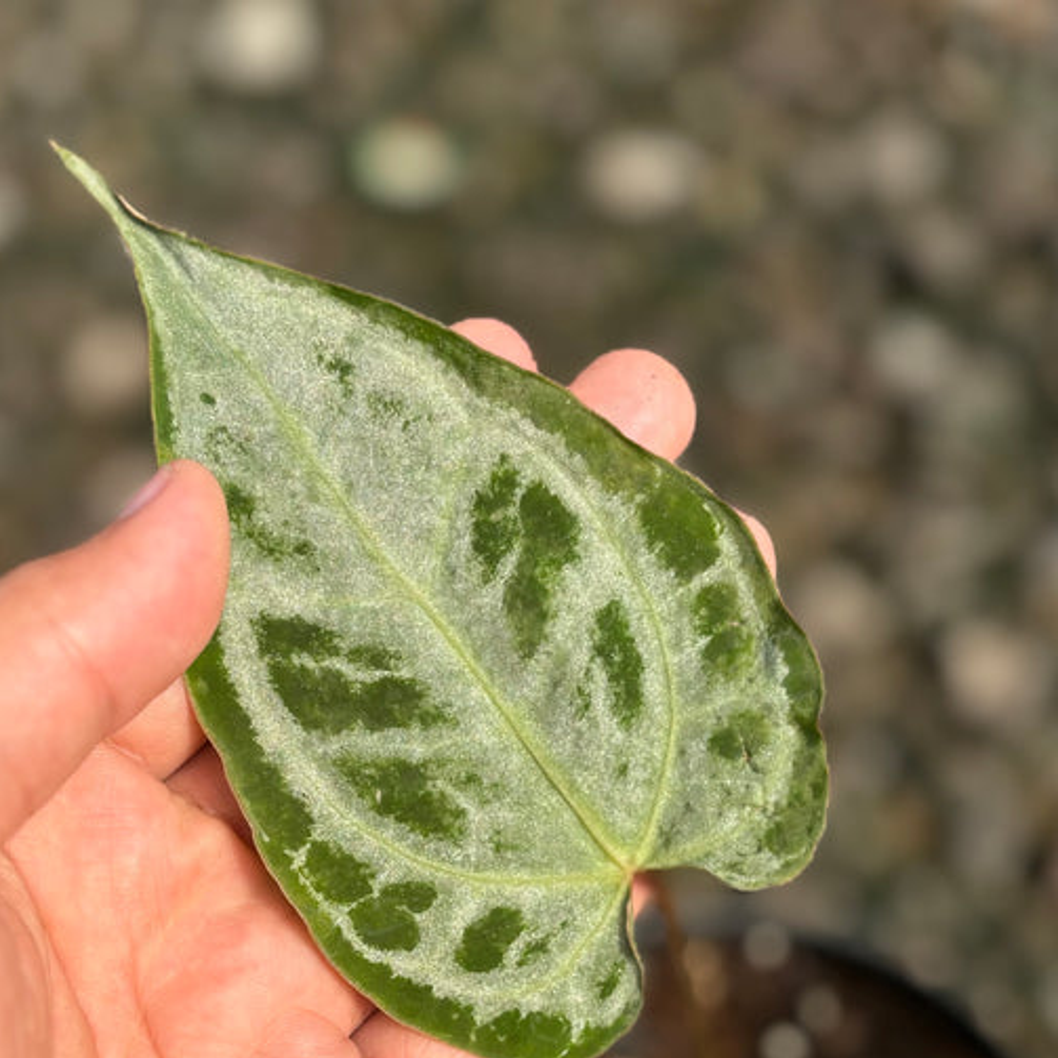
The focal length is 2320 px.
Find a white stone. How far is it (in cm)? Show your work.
Location: (642, 173)
Opposite edges: (581, 177), (705, 169)
Apparent size = sqrt((705 - 581)^2 + (177 - 169)^2) = 124 px
Actual size: about 3.8 cm
Distance = focal length * actual size / apparent size = 2320 * 3.8 / 124 = 71.1 cm
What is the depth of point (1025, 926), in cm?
61.8
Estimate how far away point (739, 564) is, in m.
0.43
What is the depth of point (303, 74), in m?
0.72
